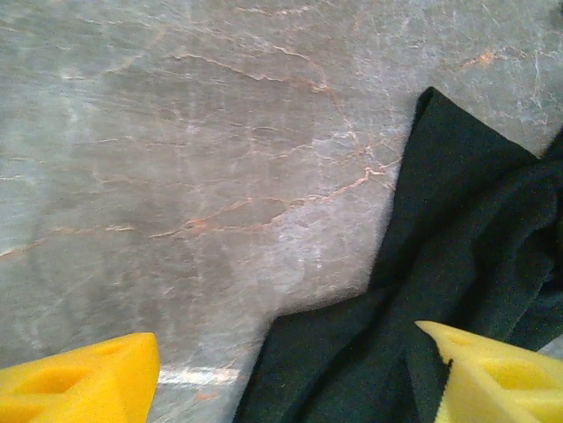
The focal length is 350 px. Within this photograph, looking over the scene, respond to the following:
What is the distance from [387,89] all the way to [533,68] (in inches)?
6.29

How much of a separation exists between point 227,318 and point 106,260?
3.01 inches

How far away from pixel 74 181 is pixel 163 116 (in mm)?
60

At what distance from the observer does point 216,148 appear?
0.21 m

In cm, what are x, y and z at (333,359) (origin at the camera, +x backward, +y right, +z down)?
(-22.7, 3.7, 9.7)

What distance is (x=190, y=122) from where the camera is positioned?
20.4cm

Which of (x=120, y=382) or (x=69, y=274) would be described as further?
(x=69, y=274)

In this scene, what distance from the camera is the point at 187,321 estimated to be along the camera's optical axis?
20.1 cm

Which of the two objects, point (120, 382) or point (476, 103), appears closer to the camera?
point (120, 382)

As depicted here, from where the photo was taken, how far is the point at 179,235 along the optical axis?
20.1 cm

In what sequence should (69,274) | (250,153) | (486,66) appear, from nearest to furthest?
1. (69,274)
2. (250,153)
3. (486,66)

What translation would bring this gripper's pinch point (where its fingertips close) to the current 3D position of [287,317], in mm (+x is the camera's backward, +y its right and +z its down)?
(-125, 5, 32)

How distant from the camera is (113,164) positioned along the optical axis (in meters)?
0.19

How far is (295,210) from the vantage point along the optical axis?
0.738 feet

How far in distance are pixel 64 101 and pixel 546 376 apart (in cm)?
22.1

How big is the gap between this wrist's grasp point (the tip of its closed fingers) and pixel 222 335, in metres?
0.13

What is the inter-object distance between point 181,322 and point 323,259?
0.10m

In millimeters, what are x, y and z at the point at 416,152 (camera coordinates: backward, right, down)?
(-251, 101, -43)

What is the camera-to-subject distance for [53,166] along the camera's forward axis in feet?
0.59

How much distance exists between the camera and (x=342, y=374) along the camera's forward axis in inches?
8.74

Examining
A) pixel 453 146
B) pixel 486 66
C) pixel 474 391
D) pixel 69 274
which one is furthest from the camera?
pixel 486 66

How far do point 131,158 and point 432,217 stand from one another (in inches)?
8.21

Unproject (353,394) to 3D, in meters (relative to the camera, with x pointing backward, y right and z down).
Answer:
(-0.221, 0.049, 0.117)

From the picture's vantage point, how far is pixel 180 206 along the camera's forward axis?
0.661ft

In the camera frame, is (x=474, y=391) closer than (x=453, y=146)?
Yes

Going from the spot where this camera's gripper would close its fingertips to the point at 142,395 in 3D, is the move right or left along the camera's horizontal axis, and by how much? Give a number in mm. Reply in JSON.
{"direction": "left", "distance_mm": 35}

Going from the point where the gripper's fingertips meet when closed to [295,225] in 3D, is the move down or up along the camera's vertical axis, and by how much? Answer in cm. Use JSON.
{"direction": "up", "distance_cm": 2.6}
